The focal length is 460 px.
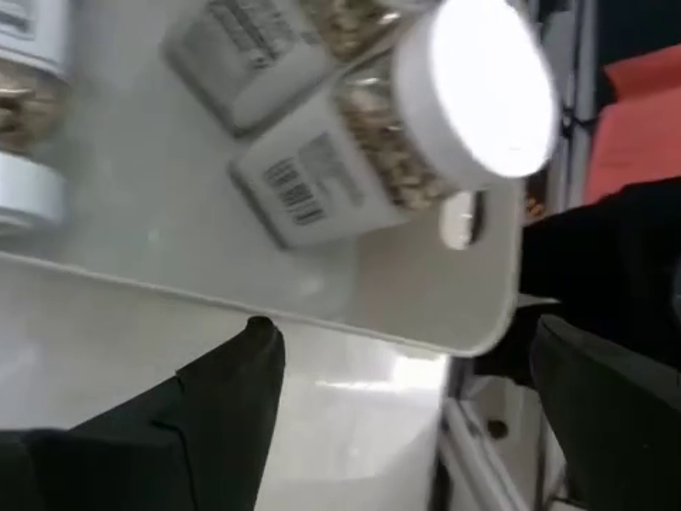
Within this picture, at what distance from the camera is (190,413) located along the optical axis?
63 mm

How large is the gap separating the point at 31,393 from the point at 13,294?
0.030 m

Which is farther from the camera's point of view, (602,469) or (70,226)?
(70,226)

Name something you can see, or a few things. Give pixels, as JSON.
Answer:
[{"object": "white tray", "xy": [373, 320]}]

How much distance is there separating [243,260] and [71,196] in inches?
2.50

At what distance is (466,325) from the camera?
0.195 meters

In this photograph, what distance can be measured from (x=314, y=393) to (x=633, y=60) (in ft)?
7.268

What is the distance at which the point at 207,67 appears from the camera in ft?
0.587

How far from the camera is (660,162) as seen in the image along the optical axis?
166.4 cm

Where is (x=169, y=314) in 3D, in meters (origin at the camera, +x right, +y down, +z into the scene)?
(-0.061, 0.021, 0.166)

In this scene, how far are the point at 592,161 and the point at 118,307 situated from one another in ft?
6.821

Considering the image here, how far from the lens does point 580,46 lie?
2024 mm

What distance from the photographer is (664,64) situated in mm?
1738

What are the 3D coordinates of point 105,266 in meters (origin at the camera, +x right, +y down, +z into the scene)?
(-0.078, 0.004, 0.157)

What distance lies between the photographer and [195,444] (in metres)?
0.063

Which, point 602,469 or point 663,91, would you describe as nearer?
point 602,469

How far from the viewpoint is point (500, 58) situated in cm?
13.1
